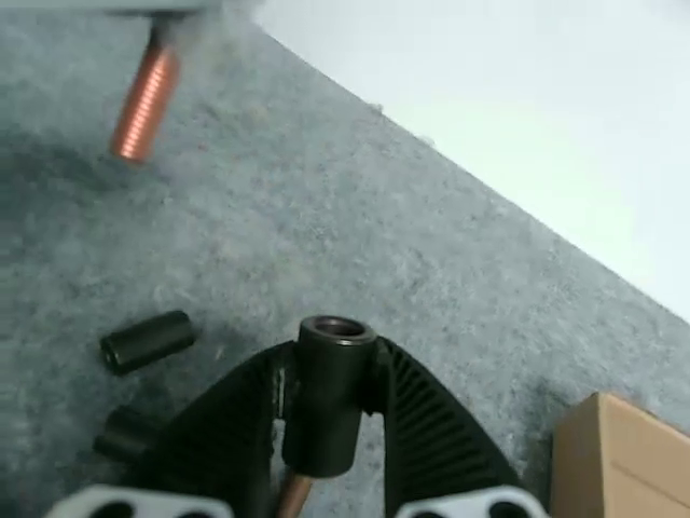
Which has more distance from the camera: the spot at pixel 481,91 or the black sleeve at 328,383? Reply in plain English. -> Between the spot at pixel 481,91 and the black sleeve at 328,383, the one that lies farther from the camera is the spot at pixel 481,91.
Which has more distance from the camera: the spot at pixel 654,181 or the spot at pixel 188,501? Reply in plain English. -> Between the spot at pixel 654,181 and the spot at pixel 188,501, the one that lies farther from the camera is the spot at pixel 654,181.
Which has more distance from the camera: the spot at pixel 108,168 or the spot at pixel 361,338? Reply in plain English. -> Between the spot at pixel 108,168 and the spot at pixel 361,338, the one that lies farther from the camera is the spot at pixel 108,168.
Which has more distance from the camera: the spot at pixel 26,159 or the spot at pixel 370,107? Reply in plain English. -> Between the spot at pixel 26,159 and the spot at pixel 370,107, the one that lies farther from the camera is the spot at pixel 370,107.
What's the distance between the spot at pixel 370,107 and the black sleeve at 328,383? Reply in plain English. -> The segment joining the spot at pixel 370,107 and the black sleeve at 328,383 has a length of 39.4 cm.
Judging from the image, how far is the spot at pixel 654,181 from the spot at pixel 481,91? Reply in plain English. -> The spot at pixel 481,91 lies at a distance from the spot at pixel 654,181 of about 15.6 cm.
